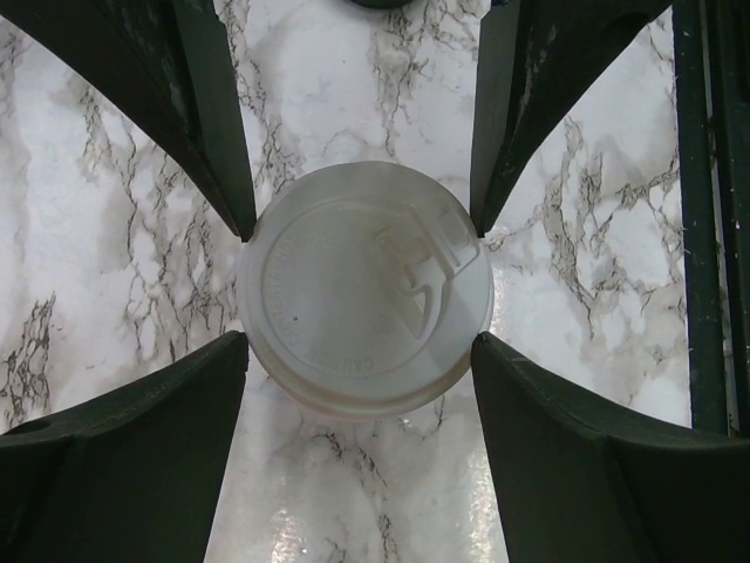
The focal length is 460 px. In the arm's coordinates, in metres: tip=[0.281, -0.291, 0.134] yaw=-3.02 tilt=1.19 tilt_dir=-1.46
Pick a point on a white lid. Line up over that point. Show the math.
White lid: at (366, 275)
Going straight down, the gripper lands at: (358, 345)
Gap right in the picture ≈ 0.002 m
Gap up in the picture ≈ 0.019 m
Picture right, in the arm's axes = (cos(yaw), sin(yaw)) = (cos(-3.02), sin(-3.02)) = (-0.993, -0.121)
Picture up, in the arm's axes = (-sin(yaw), cos(yaw)) = (0.121, -0.993)
Move = gap right · picture right + gap up · picture up = 0.002 · (-0.993, -0.121) + 0.019 · (0.121, -0.993) = (0.000, -0.019) m
Target = tip + move = (0.281, -0.291) + (0.000, -0.019) = (0.281, -0.310) m
Distance to move = √(0.000² + (-0.019)²) = 0.019 m
Lined up before the move (within 0.02 m)? 0.019 < 0.02, so yes
